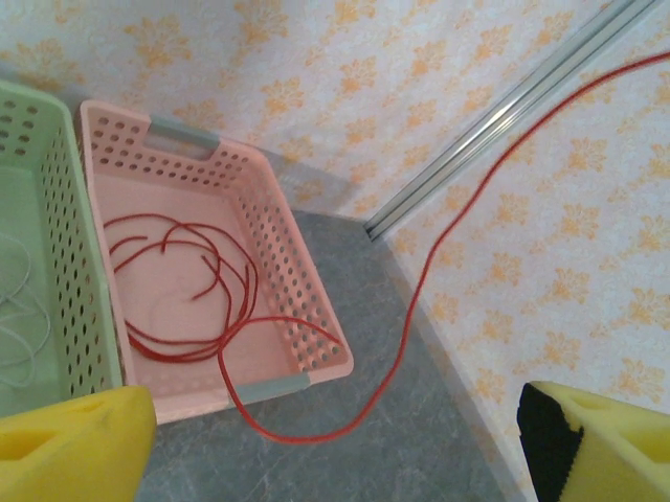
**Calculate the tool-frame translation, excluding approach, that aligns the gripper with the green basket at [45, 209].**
Left 9.9 in / down 1.9 in.

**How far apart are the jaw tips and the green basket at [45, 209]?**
Approximately 14.4 in.

